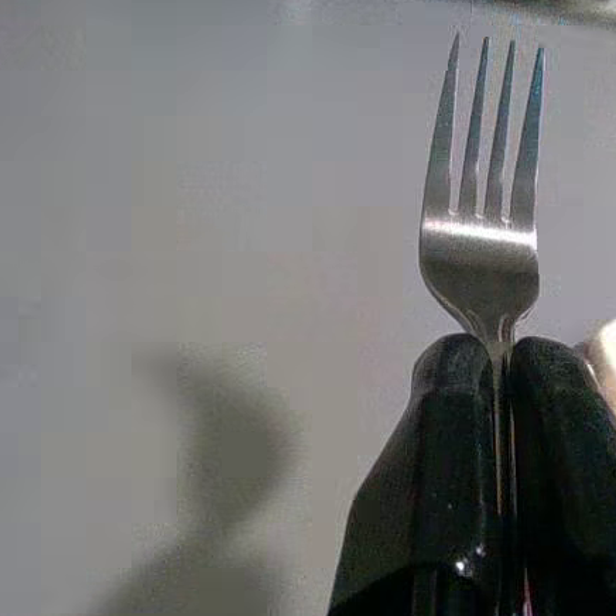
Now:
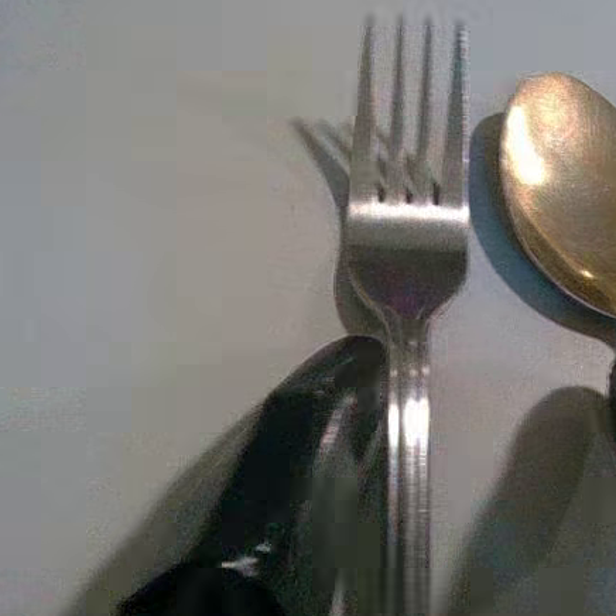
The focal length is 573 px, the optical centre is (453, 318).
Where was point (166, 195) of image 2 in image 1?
[397, 390]
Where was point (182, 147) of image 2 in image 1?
[402, 360]
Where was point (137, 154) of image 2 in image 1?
[375, 362]
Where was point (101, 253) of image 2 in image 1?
[363, 424]
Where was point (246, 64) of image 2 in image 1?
[433, 309]
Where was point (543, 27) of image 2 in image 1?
[610, 299]
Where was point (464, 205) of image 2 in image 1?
hidden
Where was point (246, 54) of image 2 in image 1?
[432, 303]
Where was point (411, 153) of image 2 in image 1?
hidden
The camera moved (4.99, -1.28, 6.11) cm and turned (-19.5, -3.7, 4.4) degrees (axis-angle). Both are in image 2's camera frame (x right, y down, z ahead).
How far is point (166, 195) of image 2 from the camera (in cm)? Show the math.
Same point in image 1: (397, 390)
Lens distortion: small
With the camera's turn undone = (397, 390) rotated by (19.5, 3.7, -4.4) degrees = (432, 196)
Disparity in x = 432 - 166 = 266 px
Pixels from centre = 432 - 453 = -21 px
Depth = (focal length · move right - pixels from centre · move ahead) / disparity = (573 · 4.99 - (-21) · 6.11) / 266 = (2859.27 - (-128.31)) / 266 = 2987.58 / 266 = 11.2 cm
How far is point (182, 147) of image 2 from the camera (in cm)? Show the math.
Same point in image 1: (402, 360)
Lens distortion: small
With the camera's turn undone = (402, 360) rotated by (19.5, 3.7, -4.4) degrees = (434, 164)
Disparity in x = 434 - 182 = 252 px
Pixels from centre = 434 - 453 = -19 px
Depth = (focal length · move right - pixels from centre · move ahead) / disparity = (573 · 4.99 - (-19) · 6.11) / 252 = (2859.27 - (-116.09)) / 252 = 2975.36 / 252 = 11.8 cm
